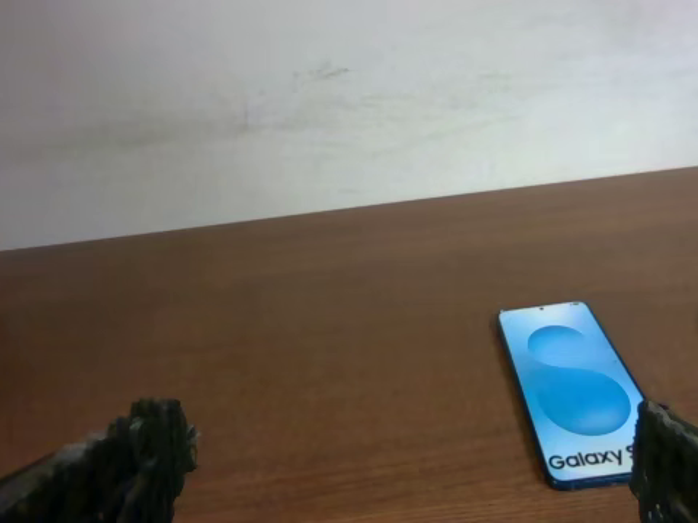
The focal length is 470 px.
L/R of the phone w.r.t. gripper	Right
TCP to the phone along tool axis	6.7 in
